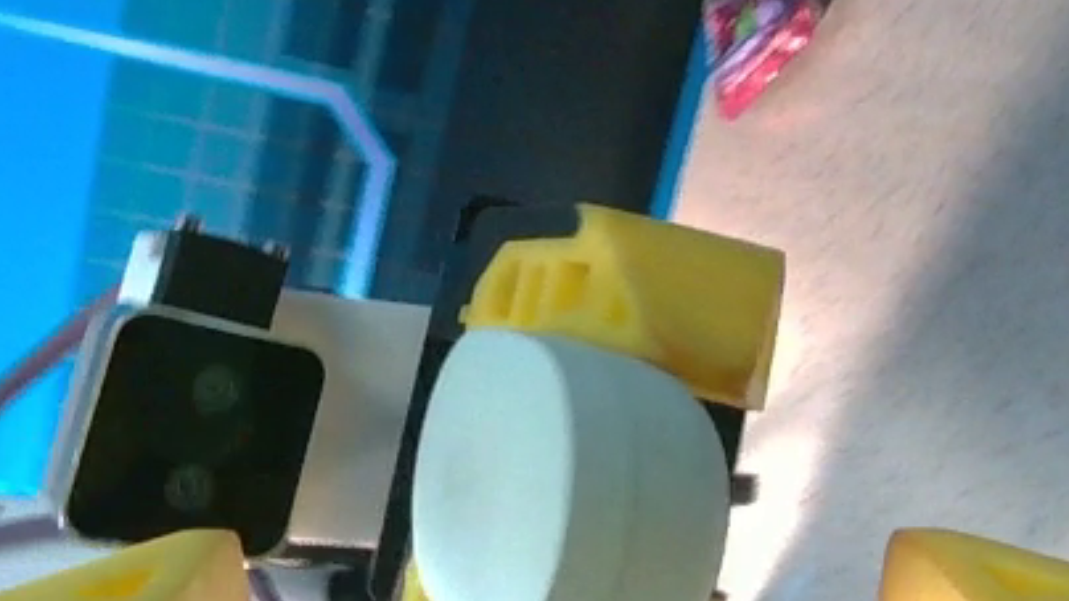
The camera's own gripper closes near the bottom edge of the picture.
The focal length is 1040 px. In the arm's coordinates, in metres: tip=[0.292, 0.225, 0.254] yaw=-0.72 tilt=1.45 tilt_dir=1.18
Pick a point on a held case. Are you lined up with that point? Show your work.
Held case: pixel (572, 493)
Going straight down, the gripper lands: right of the picture
Gap right in the picture ≈ -0.012 m
Gap up in the picture ≈ 0.016 m
Picture right, in the arm's axes = (cos(yaw), sin(yaw)) = (cos(-0.72), sin(-0.72)) = (0.752, -0.659)
Picture up, in the arm's axes = (-sin(yaw), cos(yaw)) = (0.659, 0.752)
Move = gap right × picture right + gap up × picture up = -0.012 × (0.752, -0.659) + 0.016 × (0.659, 0.752) = (0.002, 0.020) m
New position = tip + move = (0.292, 0.225) + (0.002, 0.020) = (0.294, 0.245) m
Length of the move = √(0.002² + 0.020²) = 0.02010 m
Lined up (within 0.02 m)? 0.02010 ≥ 0.02, so no
